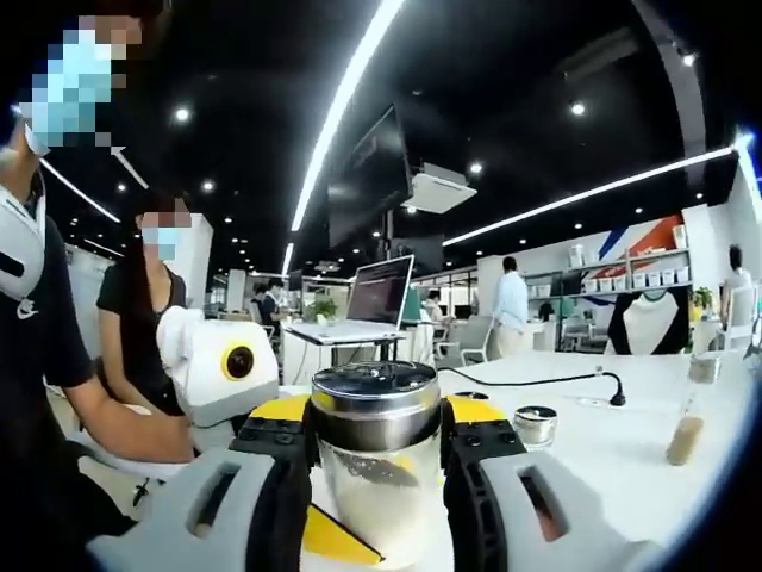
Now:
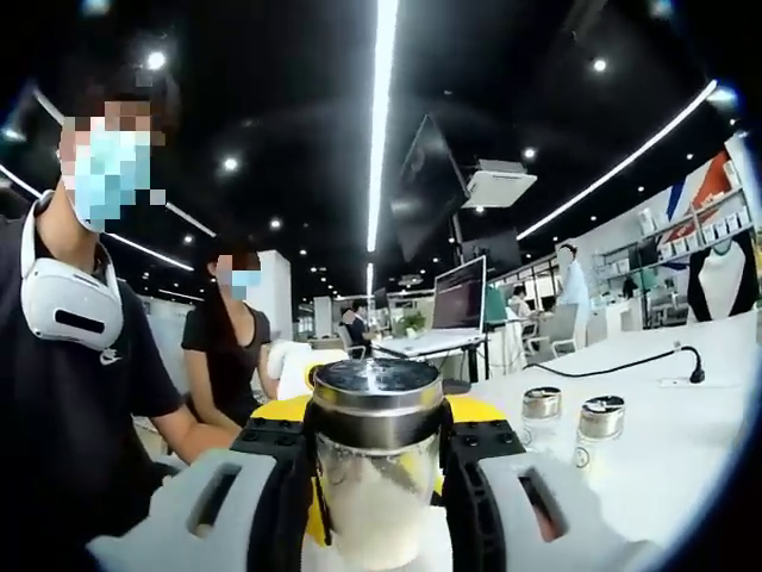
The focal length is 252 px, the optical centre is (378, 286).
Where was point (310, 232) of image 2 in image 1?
[239, 201]
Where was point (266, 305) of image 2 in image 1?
[184, 270]
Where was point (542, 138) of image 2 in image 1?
[494, 158]
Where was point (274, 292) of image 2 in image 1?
[193, 258]
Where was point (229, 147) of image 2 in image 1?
[184, 99]
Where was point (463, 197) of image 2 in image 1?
[406, 195]
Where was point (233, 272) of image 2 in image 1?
[161, 229]
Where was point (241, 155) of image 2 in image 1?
[193, 110]
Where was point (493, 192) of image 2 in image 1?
[430, 196]
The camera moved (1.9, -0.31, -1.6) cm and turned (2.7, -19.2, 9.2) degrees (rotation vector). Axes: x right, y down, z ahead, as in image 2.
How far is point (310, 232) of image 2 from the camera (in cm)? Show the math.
In image 1: (239, 201)
Lens distortion: too large to triangulate
Depth ~ 474.8 cm
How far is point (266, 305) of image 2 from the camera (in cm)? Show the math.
In image 1: (184, 270)
Lens distortion: too large to triangulate
Depth ~ 439.5 cm
